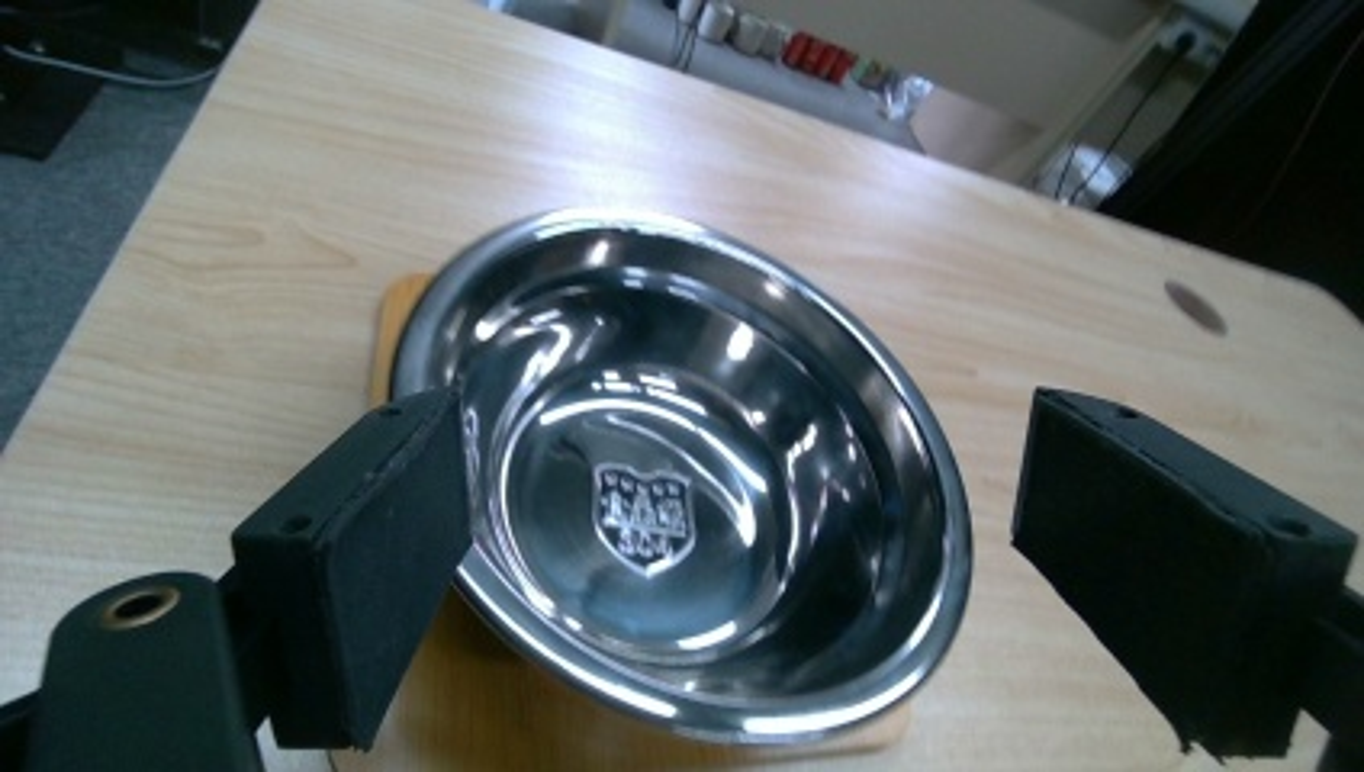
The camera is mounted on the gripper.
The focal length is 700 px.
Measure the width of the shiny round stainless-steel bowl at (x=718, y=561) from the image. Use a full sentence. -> The shiny round stainless-steel bowl at (x=718, y=561) is approximately 12.4 cm in width.
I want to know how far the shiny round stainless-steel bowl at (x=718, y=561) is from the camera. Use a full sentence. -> In this image, the depth of the shiny round stainless-steel bowl at (x=718, y=561) is roughly 18.7 cm.
